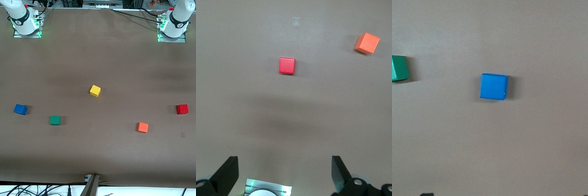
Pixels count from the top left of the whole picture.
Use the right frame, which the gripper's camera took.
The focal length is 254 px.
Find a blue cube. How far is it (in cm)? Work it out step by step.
Position in the image: (494, 87)
Edge pixels: (480, 85), (507, 88)
Span in pixels = √((507 − 480)² + (88 − 85)²) = 27 px
Real span ≈ 5.4 cm
Distance = focal length × real span / span in pixels = 254 × 5.4 / 27 = 50.8 cm
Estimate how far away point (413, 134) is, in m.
0.577
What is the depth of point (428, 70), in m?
0.551
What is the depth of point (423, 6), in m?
0.528
